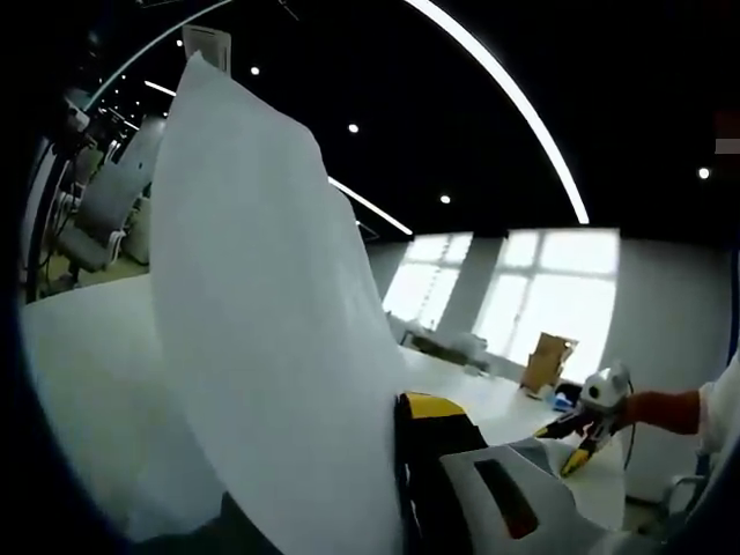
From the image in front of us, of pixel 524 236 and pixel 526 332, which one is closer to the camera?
pixel 526 332

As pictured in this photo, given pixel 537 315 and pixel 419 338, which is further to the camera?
pixel 419 338

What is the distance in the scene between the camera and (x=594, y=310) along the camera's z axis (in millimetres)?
1862

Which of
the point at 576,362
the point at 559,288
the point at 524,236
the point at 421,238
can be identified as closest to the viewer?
the point at 576,362

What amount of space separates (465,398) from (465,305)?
2.951 meters

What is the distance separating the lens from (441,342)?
3.421 m

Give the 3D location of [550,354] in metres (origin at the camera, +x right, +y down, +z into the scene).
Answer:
(1.149, 0.549, 1.437)

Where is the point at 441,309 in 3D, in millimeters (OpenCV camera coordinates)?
(765, 482, 3774)

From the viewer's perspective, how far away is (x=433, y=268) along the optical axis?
437.1cm

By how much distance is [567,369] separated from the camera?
186.7cm

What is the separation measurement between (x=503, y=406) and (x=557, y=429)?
0.361 meters

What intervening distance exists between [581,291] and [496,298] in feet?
3.862

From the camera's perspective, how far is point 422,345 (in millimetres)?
3176

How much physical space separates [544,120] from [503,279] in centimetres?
218.0

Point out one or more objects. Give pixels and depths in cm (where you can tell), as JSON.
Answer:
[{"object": "cardboard box", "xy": [546, 361], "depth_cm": 144.0}, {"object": "large white paper sheet", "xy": [266, 347]}]

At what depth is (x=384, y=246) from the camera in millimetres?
6210

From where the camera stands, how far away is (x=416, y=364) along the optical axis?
85.8 cm

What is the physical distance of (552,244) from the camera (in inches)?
103.85
